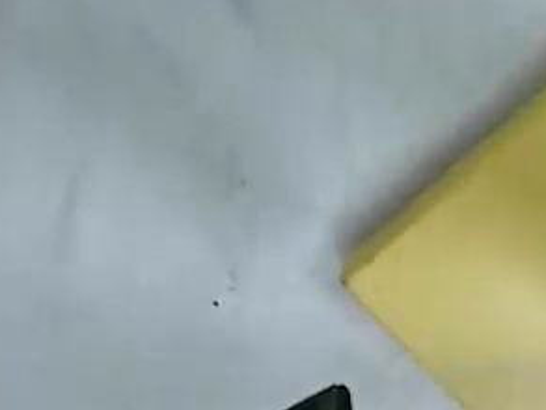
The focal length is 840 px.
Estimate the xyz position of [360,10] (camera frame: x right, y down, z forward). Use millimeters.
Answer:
(13, -30, 131)

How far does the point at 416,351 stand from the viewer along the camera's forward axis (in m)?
0.144

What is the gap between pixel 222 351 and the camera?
15.3 centimetres

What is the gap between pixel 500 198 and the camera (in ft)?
0.436

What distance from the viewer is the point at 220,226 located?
14.5 cm

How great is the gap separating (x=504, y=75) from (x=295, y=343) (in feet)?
0.193

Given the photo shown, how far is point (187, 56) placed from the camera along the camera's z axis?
0.138 metres

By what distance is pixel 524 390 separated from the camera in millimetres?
143

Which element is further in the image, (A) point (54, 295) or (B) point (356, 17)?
(A) point (54, 295)

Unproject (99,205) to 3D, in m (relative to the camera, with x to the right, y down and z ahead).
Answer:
(-0.029, 0.000, 0.148)

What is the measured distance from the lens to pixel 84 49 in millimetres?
141

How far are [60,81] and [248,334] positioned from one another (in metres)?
0.052

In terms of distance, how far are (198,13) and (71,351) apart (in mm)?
65

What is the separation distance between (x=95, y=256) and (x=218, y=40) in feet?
0.143

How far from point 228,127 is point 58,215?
3.4 centimetres

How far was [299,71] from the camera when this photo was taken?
13.6 centimetres

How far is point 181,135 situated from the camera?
0.142 m

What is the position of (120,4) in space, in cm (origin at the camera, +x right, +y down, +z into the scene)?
(-2.3, -3.0, 13.8)

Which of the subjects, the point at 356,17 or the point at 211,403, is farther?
the point at 211,403
